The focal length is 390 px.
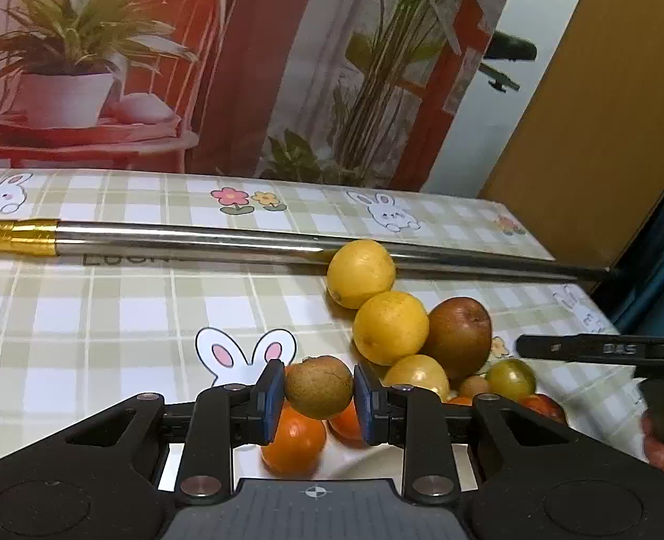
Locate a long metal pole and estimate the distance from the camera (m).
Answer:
(218, 242), 0.299 m

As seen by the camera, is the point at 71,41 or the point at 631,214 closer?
the point at 71,41

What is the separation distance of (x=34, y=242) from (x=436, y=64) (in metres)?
0.667

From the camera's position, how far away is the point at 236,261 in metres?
0.315

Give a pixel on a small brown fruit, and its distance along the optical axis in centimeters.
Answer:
[318,387], 13.0 centimeters

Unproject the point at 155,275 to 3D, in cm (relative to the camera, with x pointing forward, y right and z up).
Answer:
(27.9, -13.5, -0.4)

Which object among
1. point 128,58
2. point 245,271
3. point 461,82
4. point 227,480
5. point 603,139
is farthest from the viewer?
point 461,82

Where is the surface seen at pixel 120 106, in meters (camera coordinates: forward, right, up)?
(0.457, -0.293, 0.230)

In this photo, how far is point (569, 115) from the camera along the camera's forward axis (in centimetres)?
54.2

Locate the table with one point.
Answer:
[60,310]

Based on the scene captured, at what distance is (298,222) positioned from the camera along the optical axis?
0.399 metres

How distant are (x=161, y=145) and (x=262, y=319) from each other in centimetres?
38.9

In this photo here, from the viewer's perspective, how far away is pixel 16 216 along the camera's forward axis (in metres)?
0.264

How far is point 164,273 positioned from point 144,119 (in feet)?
1.087

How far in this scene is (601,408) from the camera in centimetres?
33.0

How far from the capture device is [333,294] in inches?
12.20

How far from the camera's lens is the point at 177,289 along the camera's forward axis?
0.912ft

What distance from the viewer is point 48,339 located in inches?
7.98

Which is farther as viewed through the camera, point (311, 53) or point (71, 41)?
point (311, 53)

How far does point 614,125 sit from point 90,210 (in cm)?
75.0
